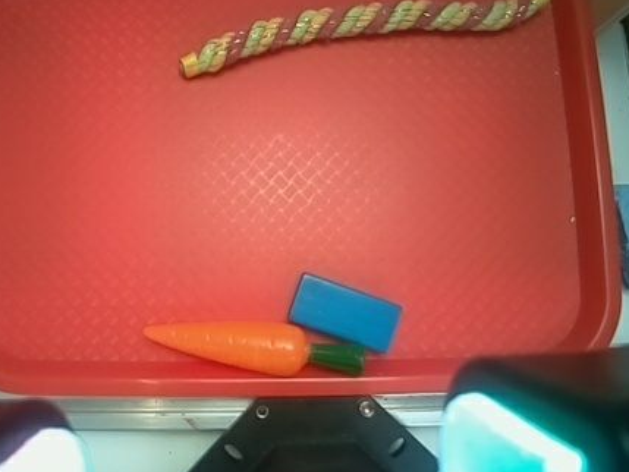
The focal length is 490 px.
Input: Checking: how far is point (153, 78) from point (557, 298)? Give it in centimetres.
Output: 29.4 centimetres
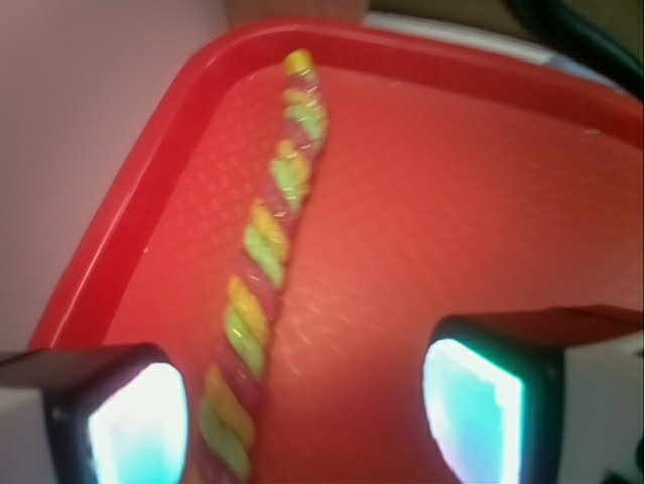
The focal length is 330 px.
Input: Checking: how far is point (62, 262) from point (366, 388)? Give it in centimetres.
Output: 12.6 centimetres
